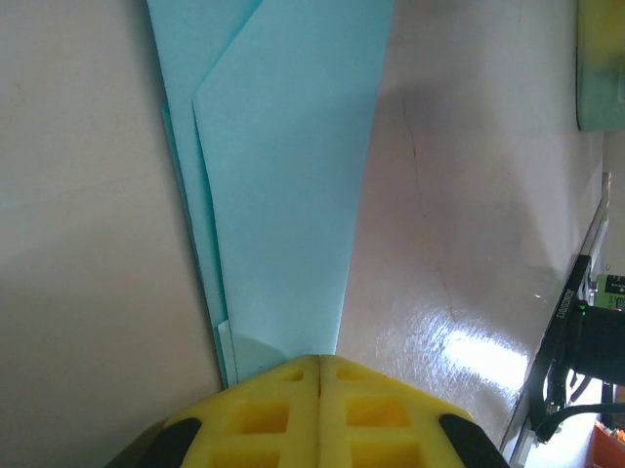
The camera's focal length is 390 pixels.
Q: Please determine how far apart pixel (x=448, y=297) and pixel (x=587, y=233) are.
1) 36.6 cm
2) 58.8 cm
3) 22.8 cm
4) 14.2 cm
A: 1)
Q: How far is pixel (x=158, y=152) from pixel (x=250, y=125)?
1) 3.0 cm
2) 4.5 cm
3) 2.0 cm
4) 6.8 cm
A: 3)
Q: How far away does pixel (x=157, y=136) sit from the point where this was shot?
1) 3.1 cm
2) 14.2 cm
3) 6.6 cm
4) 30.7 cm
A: 3)
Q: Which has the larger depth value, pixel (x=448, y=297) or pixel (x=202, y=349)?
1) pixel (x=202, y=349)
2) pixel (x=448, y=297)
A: 2)
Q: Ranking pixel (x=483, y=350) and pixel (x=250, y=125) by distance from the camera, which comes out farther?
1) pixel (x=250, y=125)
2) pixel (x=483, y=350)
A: 2)
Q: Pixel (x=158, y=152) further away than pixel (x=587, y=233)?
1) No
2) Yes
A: 1)
